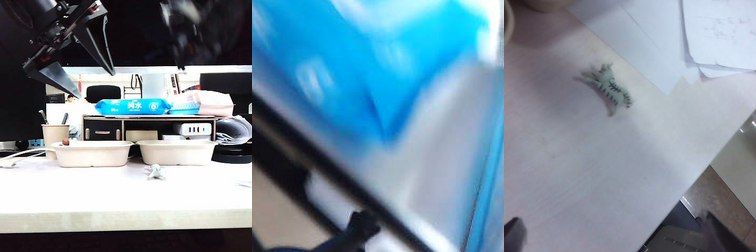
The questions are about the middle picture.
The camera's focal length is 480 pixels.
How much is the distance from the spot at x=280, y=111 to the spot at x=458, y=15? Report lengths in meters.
about 0.103 meters
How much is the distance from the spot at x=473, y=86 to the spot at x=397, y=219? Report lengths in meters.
about 0.100 meters
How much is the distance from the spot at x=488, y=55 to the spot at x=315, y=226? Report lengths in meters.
about 0.139 meters
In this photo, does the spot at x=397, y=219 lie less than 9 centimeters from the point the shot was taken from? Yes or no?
no
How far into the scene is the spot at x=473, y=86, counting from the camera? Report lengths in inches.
about 11.4 inches
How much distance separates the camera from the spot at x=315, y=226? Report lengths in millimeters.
about 285 millimeters
